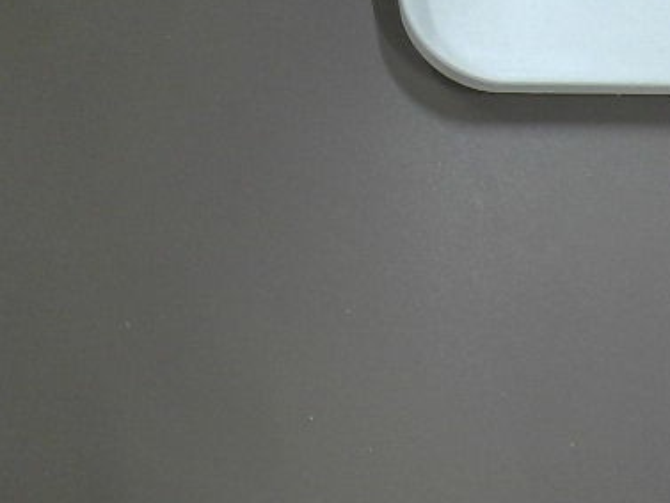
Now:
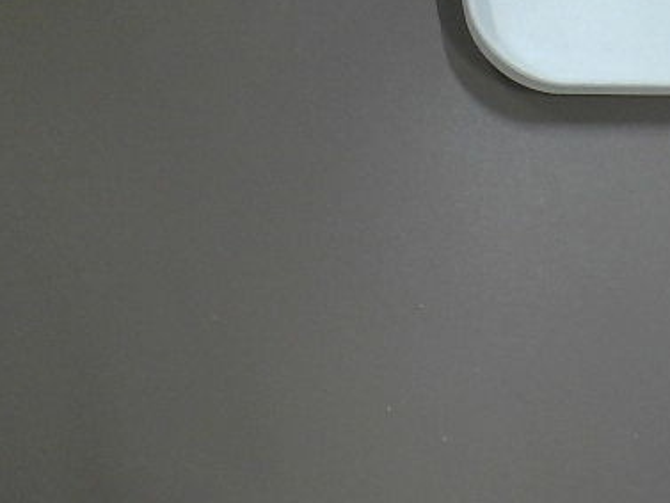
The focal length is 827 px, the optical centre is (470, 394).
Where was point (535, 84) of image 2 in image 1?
[473, 82]
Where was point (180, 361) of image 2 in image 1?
[91, 371]
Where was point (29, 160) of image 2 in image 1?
out of view
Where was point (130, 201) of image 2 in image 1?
[41, 204]
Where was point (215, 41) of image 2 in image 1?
[136, 39]
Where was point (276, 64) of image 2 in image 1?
[200, 63]
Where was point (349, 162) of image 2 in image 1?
[275, 163]
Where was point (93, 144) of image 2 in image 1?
[3, 146]
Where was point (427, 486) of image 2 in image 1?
[351, 498]
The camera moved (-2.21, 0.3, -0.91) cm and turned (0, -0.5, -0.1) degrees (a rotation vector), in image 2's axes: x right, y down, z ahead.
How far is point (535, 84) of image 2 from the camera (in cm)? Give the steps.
In image 1: (473, 82)
Lens distortion: small
Without the rotation = (473, 82) rotated by (0, 0.5, 0.1) degrees = (481, 82)
Disparity in x = 481 - 535 = -54 px
Pixels from centre = 481 - 470 = 11 px
Depth = (focal length * move right - pixels from centre * move ahead) / disparity = (827 * (-2.21) - 11 * (-0.91)) / (-54) = (-1827.67 - (-10.01)) / (-54) = -1817.66 / (-54) = 33.7 cm
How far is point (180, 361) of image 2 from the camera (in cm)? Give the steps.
In image 1: (91, 371)
Lens distortion: small
Without the rotation = (91, 371) rotated by (0, 0.5, 0.1) degrees = (100, 370)
Disparity in x = 100 - 180 = -80 px
Pixels from centre = 100 - 470 = -370 px
Depth = (focal length * move right - pixels from centre * move ahead) / disparity = (827 * (-2.21) - (-370) * (-0.91)) / (-80) = (-1827.67 - 336.7) / (-80) = -2164.37 / (-80) = 27.1 cm
